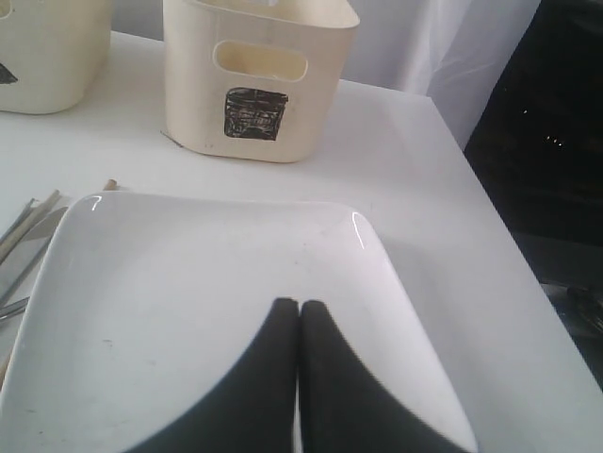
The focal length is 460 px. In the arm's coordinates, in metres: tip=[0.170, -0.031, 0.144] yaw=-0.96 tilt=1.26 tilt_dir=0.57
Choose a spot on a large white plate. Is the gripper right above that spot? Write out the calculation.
Large white plate: at (188, 275)
Where the gripper would land: below the picture
Offset right in the picture ≈ -0.055 m
Offset up in the picture ≈ 0.165 m
Picture right, in the arm's axes = (cos(yaw), sin(yaw)) = (cos(-0.96), sin(-0.96)) = (0.574, -0.819)
Picture up, in the arm's axes = (-sin(yaw), cos(yaw)) = (0.819, 0.574)
Move = offset right · picture right + offset up · picture up = -0.055 · (0.574, -0.819) + 0.165 · (0.819, 0.574) = (0.104, 0.140) m
Target = tip + move = (0.170, -0.031) + (0.104, 0.140) = (0.274, 0.109) m
Length of the move = √(0.104² + 0.140²) = 0.174 m
Lined up (within 0.02 m)? 0.174 ≥ 0.02, so no
